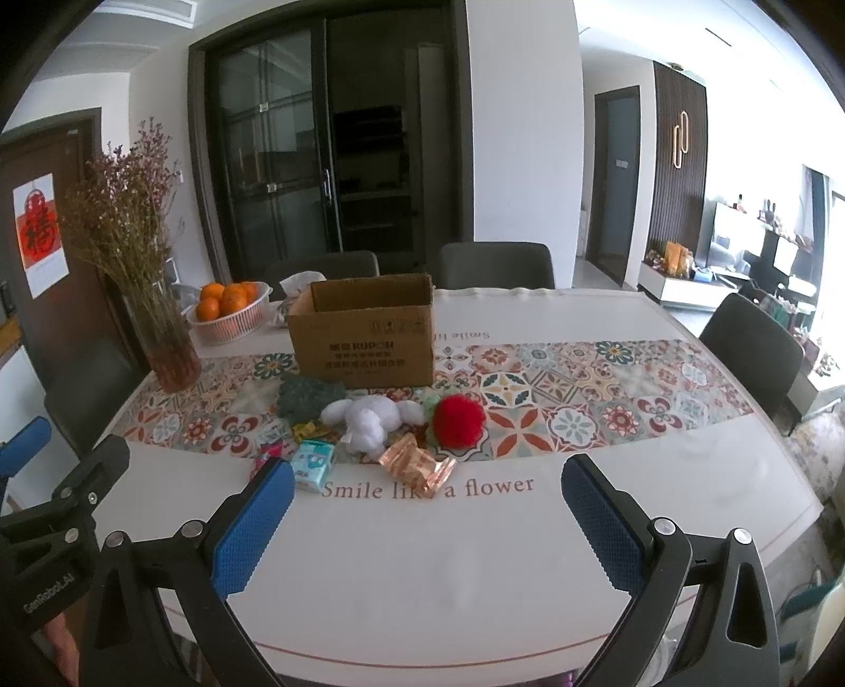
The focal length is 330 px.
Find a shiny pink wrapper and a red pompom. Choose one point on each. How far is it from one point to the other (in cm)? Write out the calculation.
Shiny pink wrapper: pixel (406, 461), depth ≈ 39.3 cm
Red pompom: pixel (459, 416), depth ≈ 42.1 cm
Difference in the image plane ≈ 8.6 cm
Depth difference = 42.1 - 39.3 = 2.8 cm
Straight-line distance = sqrt(difference in the image plane^2 + depth difference^2) = sqrt(8.6^2 + 2.8^2) = 9.0 cm
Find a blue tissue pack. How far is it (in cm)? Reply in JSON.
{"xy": [312, 461], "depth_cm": 39.6}
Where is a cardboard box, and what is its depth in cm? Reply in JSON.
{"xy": [356, 332], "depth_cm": 48.8}
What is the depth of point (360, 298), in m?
0.606
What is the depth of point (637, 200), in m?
2.241
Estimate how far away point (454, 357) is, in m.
0.623
